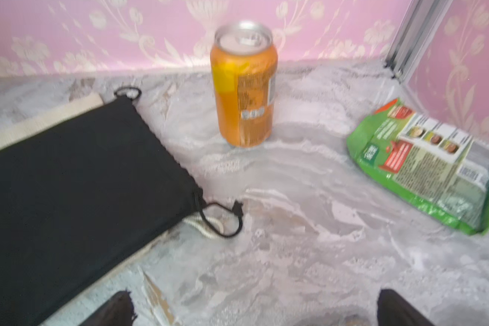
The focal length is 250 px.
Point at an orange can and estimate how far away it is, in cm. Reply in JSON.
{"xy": [243, 84], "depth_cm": 23.0}
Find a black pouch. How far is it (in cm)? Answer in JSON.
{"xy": [20, 198], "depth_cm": 24.3}
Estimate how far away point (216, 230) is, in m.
0.233
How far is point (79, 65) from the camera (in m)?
0.411
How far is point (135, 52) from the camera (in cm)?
40.5
